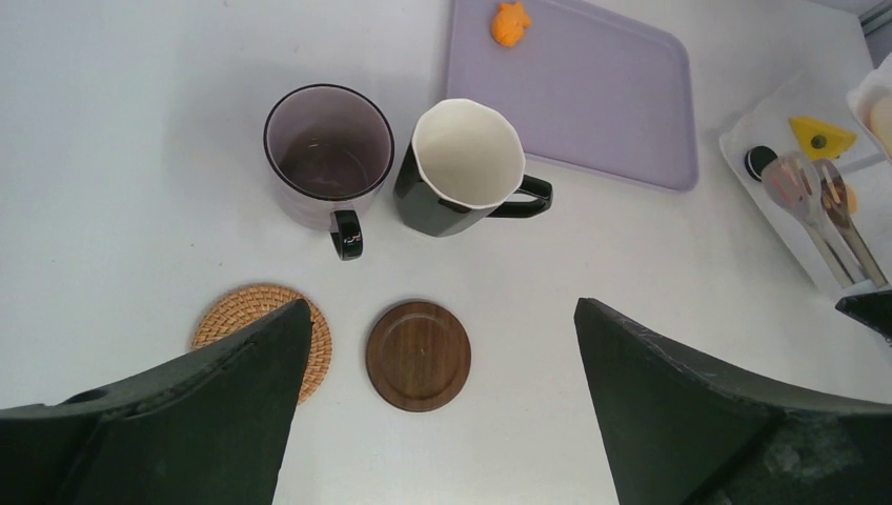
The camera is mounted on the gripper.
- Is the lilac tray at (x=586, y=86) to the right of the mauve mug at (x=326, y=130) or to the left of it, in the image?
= right
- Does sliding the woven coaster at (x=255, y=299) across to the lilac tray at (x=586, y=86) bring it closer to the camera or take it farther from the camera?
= farther
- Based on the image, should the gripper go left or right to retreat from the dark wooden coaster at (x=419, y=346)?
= right
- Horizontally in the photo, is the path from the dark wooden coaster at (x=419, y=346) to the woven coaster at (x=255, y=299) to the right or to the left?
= left
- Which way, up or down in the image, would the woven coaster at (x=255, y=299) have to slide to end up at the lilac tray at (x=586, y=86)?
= up
